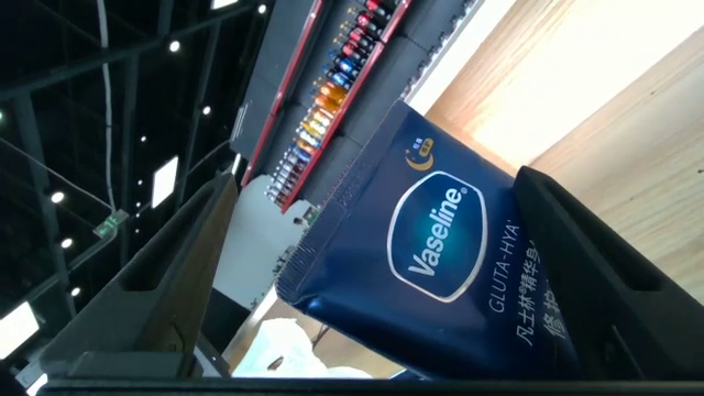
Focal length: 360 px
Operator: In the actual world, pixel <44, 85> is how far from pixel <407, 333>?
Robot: 3.95 meters
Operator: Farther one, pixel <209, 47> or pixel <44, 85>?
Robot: Pixel <209, 47>
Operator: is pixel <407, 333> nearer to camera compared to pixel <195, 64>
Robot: Yep
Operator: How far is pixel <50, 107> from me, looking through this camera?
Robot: 3.21 meters
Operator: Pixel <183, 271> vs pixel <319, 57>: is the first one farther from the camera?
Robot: Nope
